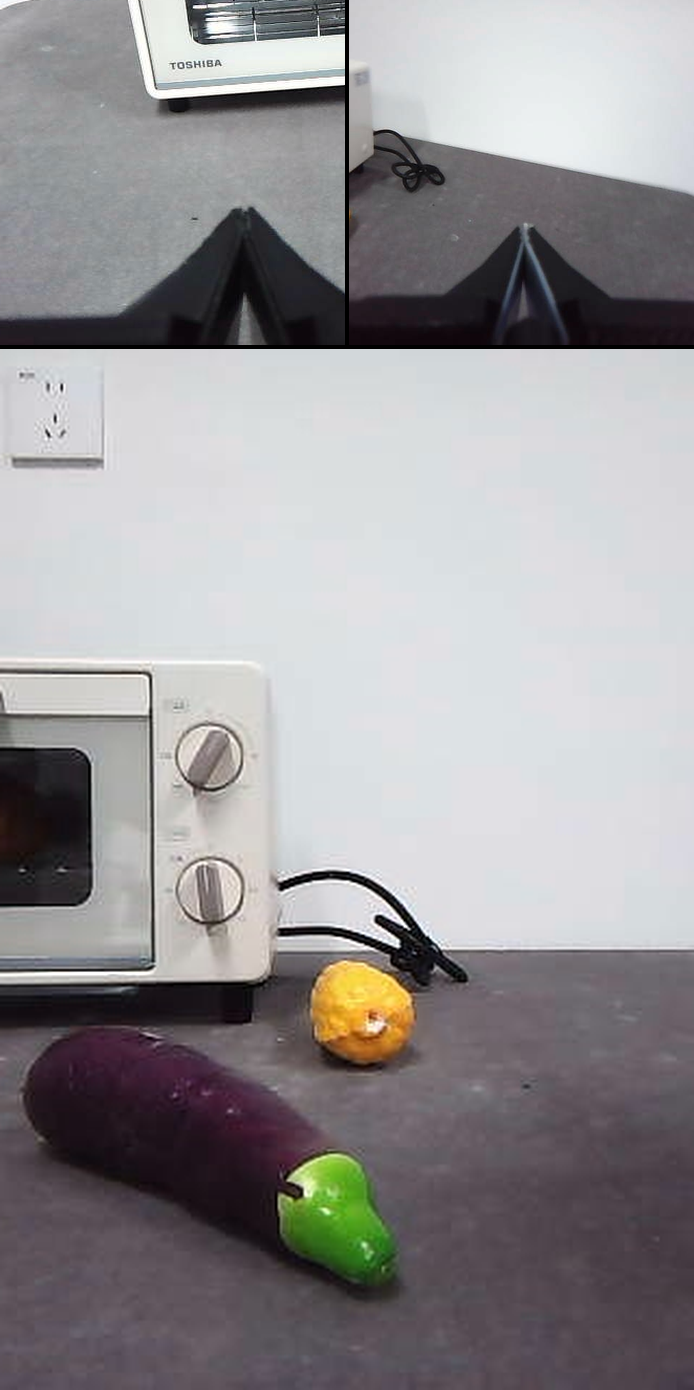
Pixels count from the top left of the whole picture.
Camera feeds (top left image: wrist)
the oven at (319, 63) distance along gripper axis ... 11 inches
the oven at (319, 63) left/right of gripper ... right
